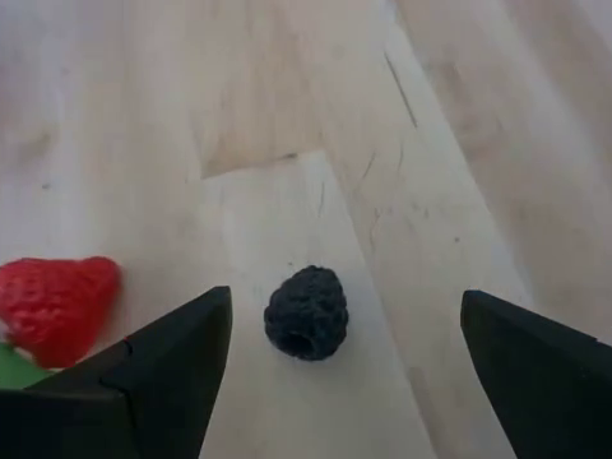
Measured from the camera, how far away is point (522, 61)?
0.157 m

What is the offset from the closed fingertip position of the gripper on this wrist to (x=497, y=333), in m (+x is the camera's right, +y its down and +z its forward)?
(0.031, 0.003, -0.020)

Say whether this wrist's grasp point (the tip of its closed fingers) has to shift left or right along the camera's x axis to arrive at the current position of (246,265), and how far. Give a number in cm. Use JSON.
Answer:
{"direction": "left", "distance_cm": 3.0}

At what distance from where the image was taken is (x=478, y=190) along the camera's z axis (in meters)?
0.139

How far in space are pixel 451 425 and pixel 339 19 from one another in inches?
5.93

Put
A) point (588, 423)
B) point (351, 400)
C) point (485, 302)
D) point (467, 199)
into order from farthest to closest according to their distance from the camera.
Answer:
point (467, 199) > point (351, 400) > point (485, 302) > point (588, 423)

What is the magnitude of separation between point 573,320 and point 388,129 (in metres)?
0.086

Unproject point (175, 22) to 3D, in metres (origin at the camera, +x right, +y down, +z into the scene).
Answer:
(-0.052, -0.083, 0.166)

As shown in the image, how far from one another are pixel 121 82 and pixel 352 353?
129 mm

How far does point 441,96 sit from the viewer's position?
0.499 ft

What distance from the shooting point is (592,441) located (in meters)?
0.064

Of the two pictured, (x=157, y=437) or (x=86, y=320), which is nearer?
(x=157, y=437)

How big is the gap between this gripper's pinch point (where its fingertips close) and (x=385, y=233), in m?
0.035

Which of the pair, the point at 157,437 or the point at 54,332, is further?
the point at 54,332

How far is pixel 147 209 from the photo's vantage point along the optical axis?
0.454ft

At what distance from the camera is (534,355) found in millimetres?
77

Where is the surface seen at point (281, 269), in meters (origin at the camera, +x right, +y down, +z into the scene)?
(-0.008, 0.013, 0.131)

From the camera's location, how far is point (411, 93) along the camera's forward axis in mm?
153

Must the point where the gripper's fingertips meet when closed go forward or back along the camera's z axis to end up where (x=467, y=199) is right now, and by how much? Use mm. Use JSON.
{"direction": "forward", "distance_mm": 29}

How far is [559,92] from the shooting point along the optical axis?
0.499 feet

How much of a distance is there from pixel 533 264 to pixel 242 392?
0.323 feet

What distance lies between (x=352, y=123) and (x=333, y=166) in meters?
0.019

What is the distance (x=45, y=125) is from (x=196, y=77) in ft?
0.188

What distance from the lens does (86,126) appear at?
15.0 cm

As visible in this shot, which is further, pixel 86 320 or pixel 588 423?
pixel 86 320

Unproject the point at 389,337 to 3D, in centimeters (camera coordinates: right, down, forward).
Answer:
(2.5, 3.2, 12.4)

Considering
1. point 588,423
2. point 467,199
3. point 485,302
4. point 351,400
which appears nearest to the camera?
point 588,423
